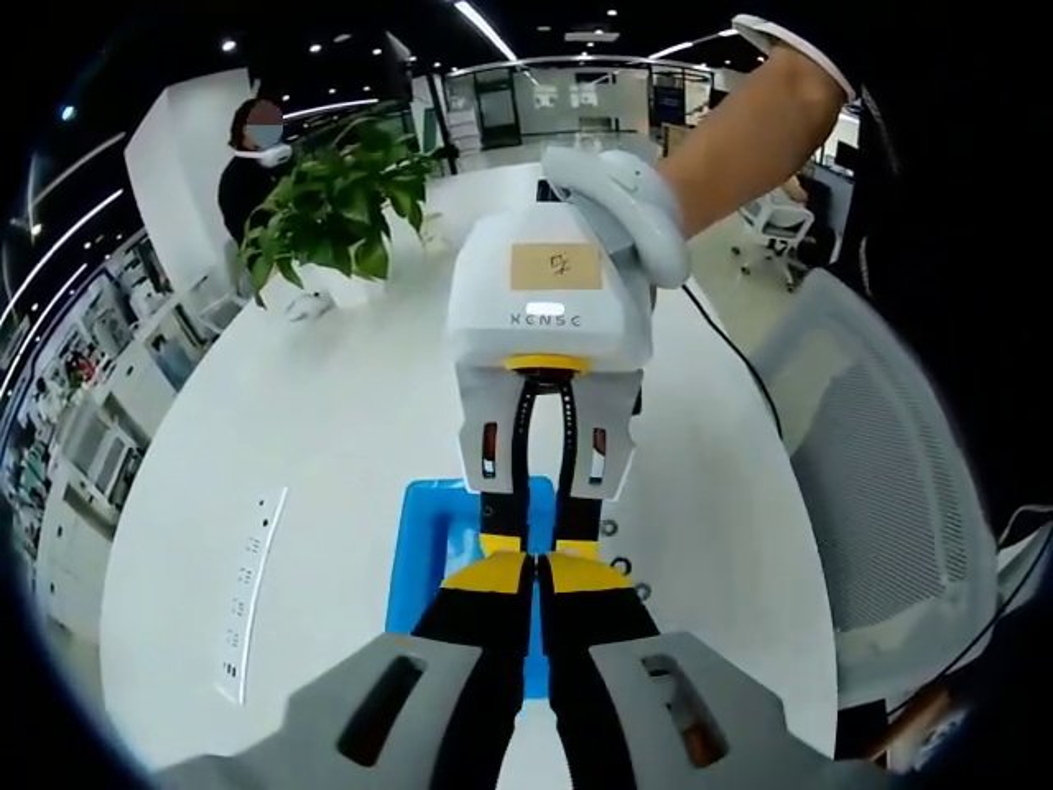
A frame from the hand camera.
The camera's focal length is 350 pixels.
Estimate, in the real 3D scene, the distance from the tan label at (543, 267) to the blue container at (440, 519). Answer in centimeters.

~26.5 cm.

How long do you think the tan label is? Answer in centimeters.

~2.6 cm.

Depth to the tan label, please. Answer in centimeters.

~9.2 cm.

